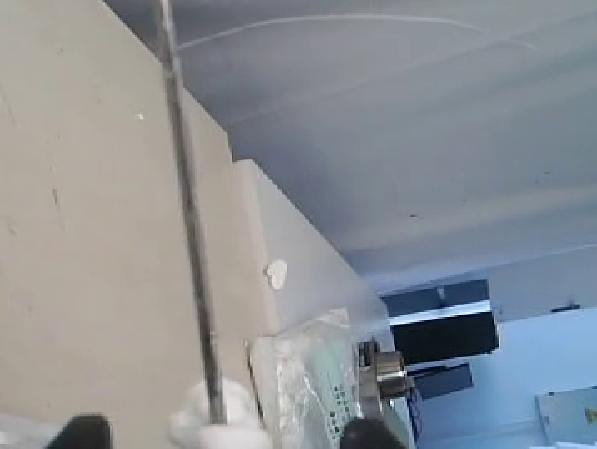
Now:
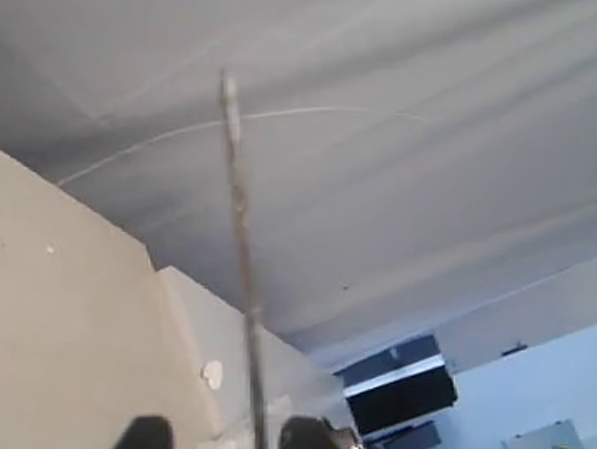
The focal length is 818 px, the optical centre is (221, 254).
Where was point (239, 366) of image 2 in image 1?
[300, 272]
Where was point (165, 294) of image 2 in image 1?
[241, 186]
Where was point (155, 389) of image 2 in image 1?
[220, 278]
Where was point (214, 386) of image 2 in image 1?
[276, 286]
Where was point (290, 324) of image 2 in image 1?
[353, 243]
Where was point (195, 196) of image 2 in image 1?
[286, 92]
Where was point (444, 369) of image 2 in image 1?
[490, 316]
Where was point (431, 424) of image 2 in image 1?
[465, 367]
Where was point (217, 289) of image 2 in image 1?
[287, 194]
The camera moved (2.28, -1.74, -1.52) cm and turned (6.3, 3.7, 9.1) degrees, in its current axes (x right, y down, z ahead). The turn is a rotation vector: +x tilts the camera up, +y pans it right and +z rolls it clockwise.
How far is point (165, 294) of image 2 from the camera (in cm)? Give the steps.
In image 1: (241, 186)
Lens distortion: small
Corrected for the turn = (241, 186) rotated by (-6.3, -3.7, -9.1) degrees = (184, 278)
Shift in x = 184 − 165 = 19 px
Pixels from centre = 184 − 221 = -37 px
Depth = (focal length × move right − pixels from centre × move ahead) / shift = (818 × 2.28 − (-37) × (-1.52)) / 19 = (1865.04 − 56.24) / 19 = 1808.8 / 19 = 95.2 cm
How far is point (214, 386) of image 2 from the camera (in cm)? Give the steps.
In image 1: (276, 286)
Lens distortion: small
Corrected for the turn = (276, 286) rotated by (-6.3, -3.7, -9.1) degrees = (235, 371)
Shift in x = 235 − 214 = 21 px
Pixels from centre = 235 − 221 = 14 px
Depth = (focal length × move right − pixels from centre × move ahead) / shift = (818 × 2.28 − 14 × (-1.52)) / 21 = (1865.04 − (-21.28)) / 21 = 1886.32 / 21 = 89.8 cm
